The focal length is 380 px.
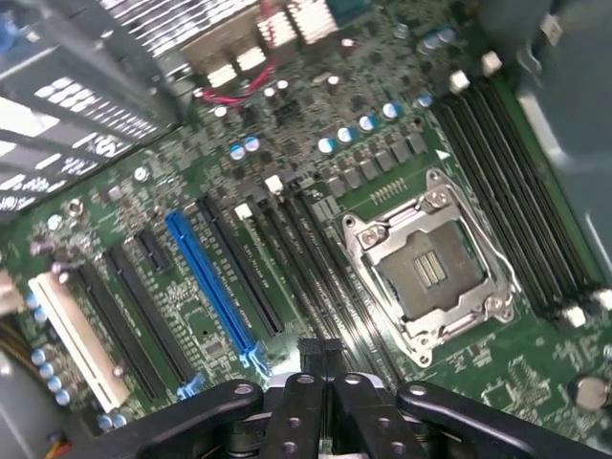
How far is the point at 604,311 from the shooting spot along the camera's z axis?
22.6 centimetres

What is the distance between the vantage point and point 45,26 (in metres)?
0.107

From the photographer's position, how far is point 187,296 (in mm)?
222

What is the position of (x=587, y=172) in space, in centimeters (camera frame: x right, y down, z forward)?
(15.2, -3.3, 20.0)

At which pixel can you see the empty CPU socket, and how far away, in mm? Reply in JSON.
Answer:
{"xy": [428, 272], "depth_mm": 221}

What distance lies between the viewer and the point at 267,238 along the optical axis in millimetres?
219

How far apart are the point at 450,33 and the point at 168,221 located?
7.46 inches

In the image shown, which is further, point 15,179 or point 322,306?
point 322,306

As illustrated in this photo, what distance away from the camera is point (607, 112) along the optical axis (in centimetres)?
17.1

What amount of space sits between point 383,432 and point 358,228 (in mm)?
148

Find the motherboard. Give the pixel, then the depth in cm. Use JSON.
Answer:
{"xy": [287, 190], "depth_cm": 21.0}

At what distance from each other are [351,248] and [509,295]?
3.85 inches

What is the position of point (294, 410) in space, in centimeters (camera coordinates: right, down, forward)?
(-0.3, 4.2, 8.9)

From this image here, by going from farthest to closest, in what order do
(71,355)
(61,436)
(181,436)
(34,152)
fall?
(71,355) → (61,436) → (34,152) → (181,436)

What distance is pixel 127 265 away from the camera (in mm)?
215

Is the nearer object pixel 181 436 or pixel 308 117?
pixel 181 436

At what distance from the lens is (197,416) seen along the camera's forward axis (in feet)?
0.283

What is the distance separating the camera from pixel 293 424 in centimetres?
8.3

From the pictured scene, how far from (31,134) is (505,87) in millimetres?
238
